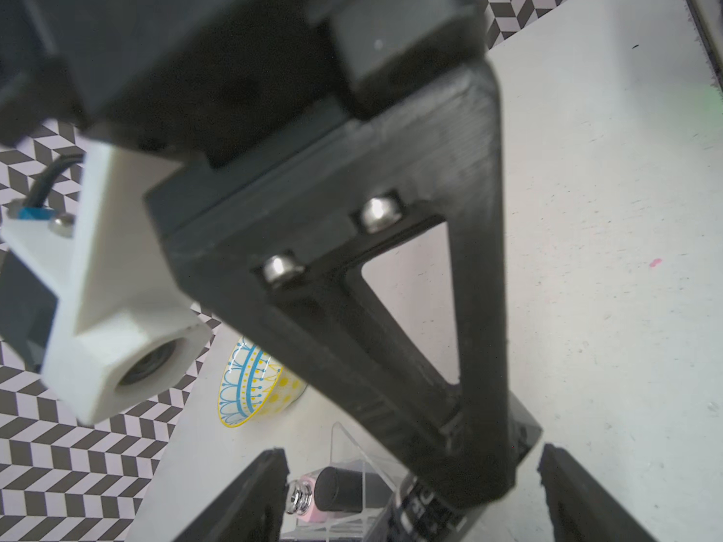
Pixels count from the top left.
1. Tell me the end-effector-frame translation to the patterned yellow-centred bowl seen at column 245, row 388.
Left: 170 millimetres, down: 183 millimetres and forward: 205 millimetres
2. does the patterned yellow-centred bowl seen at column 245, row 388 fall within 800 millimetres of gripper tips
Yes
